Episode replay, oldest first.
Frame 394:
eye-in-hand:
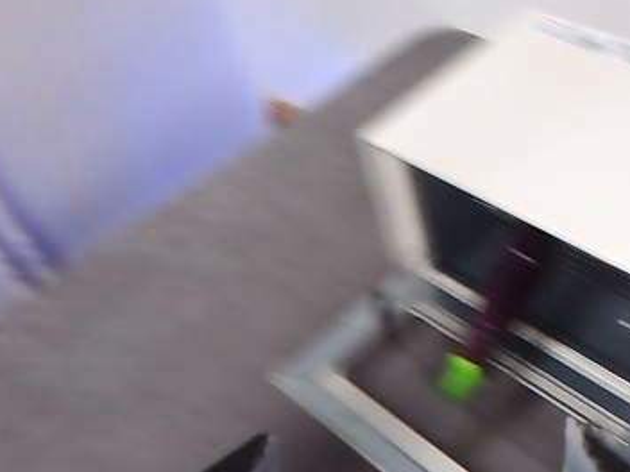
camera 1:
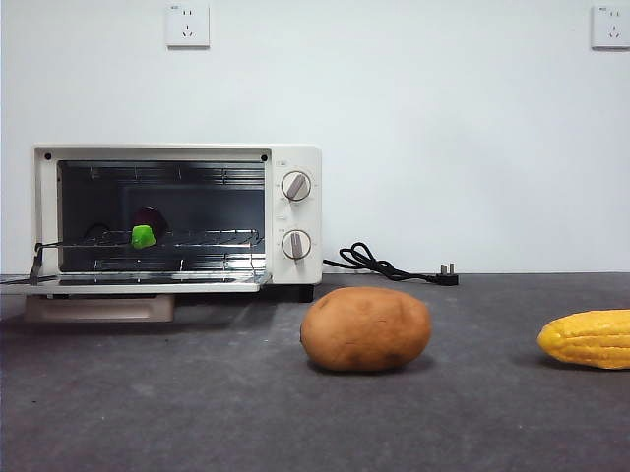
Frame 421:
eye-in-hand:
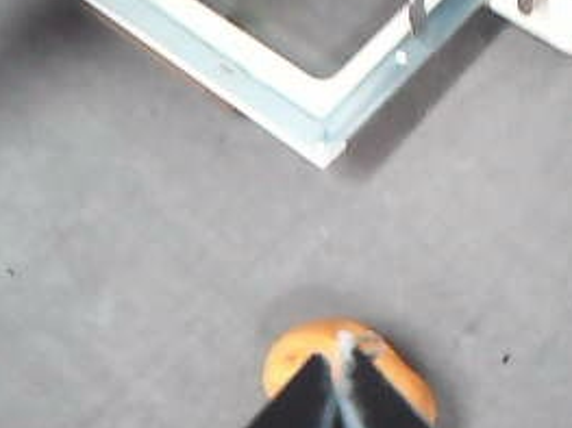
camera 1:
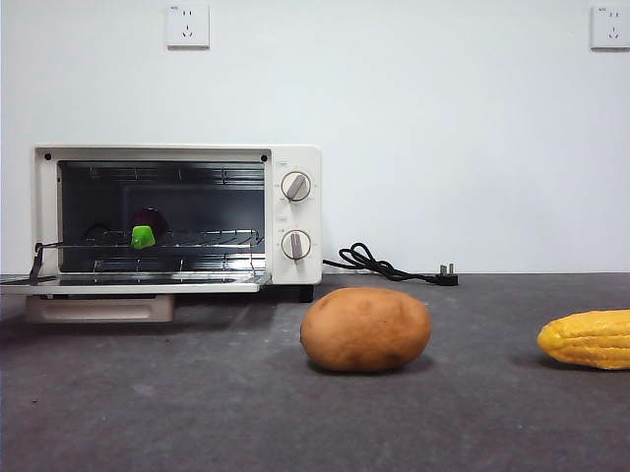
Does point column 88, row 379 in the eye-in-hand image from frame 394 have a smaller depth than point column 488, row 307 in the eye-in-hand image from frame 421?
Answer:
no
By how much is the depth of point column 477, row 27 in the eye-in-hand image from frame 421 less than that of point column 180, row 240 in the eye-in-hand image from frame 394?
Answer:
29.3 cm
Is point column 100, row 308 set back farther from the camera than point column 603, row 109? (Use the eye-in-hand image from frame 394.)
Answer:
yes
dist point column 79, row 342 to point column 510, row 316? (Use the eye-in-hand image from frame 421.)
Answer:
23.7 cm
